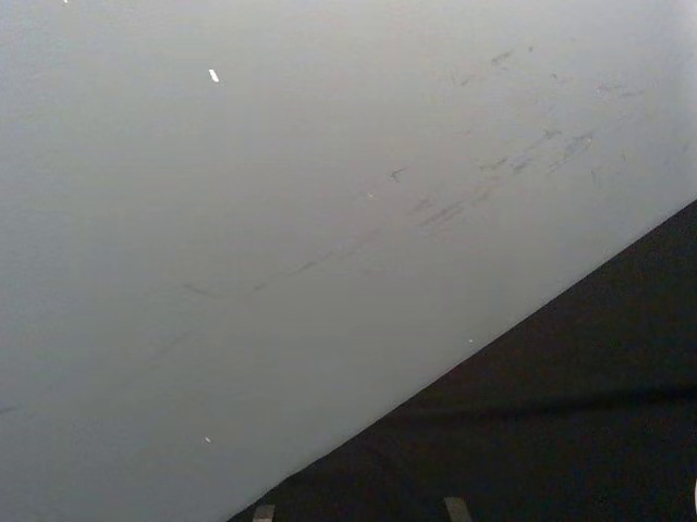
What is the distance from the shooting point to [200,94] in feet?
1.096

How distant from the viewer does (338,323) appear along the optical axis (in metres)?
0.395

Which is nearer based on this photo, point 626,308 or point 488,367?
point 488,367

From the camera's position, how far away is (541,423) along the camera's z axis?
0.277 m

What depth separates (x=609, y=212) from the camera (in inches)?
19.56

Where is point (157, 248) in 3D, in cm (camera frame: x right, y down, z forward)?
(-15.1, -0.5, 33.5)

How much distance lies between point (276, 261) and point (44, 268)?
0.170 m

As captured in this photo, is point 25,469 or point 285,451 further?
point 285,451

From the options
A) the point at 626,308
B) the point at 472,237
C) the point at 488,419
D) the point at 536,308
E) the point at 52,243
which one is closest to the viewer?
the point at 488,419

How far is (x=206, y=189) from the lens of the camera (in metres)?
0.343

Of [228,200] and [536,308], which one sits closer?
[228,200]

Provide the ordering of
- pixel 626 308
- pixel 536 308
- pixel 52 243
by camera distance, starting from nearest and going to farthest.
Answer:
1. pixel 52 243
2. pixel 626 308
3. pixel 536 308

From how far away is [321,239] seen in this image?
0.381m

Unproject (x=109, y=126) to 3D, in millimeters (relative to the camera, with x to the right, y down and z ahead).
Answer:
(-178, -95, 314)

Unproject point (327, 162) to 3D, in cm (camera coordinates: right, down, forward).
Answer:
(-2.0, -8.0, 37.5)

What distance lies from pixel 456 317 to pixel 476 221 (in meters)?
0.100

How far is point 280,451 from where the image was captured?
38.8 centimetres

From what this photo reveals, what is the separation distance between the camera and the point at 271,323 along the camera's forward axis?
37.3 centimetres

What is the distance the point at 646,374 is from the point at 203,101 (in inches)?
15.21

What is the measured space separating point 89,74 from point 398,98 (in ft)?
0.811

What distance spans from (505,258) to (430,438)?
225 mm

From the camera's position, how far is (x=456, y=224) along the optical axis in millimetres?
428
